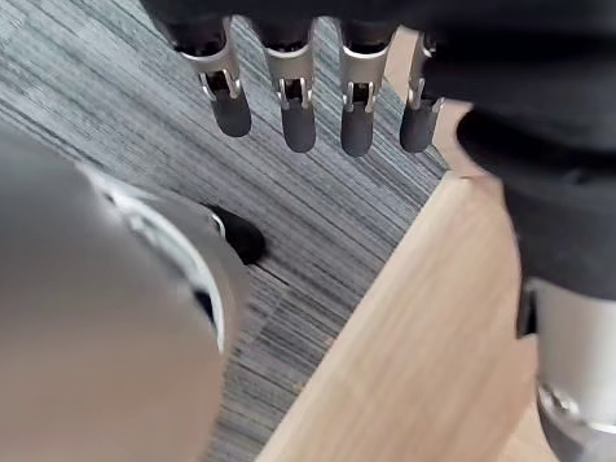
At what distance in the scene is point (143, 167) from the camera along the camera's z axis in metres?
0.538

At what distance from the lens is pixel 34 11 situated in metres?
0.490

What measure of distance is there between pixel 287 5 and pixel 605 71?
0.158 ft

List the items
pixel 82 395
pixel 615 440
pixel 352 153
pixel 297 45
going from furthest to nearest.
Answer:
pixel 352 153 → pixel 297 45 → pixel 82 395 → pixel 615 440

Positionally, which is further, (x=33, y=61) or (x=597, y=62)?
(x=33, y=61)

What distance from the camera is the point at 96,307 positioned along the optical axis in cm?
9.2

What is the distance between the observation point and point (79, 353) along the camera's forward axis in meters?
0.084

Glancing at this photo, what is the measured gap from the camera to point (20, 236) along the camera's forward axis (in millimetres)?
89

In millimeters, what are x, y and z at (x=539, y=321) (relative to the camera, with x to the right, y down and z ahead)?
(38, 15, 61)

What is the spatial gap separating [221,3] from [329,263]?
0.554m

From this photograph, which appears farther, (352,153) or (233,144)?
(233,144)

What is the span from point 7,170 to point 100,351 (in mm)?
50

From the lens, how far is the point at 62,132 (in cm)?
51.2

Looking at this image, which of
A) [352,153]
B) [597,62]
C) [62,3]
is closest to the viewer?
[597,62]

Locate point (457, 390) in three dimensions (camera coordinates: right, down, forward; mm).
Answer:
(238, 251, 615)

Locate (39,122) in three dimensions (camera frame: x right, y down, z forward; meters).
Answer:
(-0.323, -0.133, 0.505)

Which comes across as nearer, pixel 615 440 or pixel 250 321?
pixel 615 440

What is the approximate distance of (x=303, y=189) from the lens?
0.590m

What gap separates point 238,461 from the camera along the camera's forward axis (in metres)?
0.616

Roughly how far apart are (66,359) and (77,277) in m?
0.018

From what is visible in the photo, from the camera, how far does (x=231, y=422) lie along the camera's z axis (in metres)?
0.606

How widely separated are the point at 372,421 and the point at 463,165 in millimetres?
404
